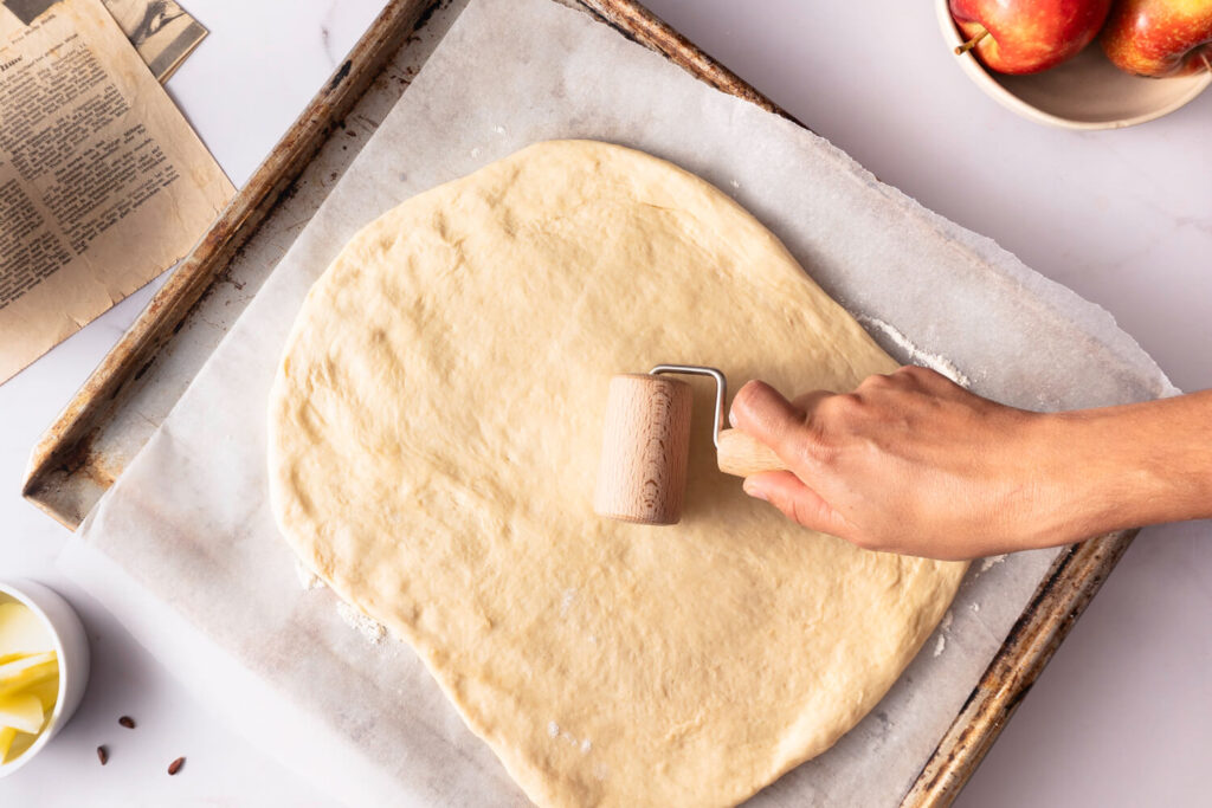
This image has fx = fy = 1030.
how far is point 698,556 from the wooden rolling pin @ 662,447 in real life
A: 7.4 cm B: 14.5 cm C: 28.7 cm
A
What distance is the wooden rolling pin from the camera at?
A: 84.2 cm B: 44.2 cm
B
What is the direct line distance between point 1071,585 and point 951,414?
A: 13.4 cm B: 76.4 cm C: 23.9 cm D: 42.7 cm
A
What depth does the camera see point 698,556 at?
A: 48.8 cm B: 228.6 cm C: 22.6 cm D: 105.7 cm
A
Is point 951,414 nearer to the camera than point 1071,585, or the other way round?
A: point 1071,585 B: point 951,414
B
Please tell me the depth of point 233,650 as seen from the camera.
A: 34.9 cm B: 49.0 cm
B
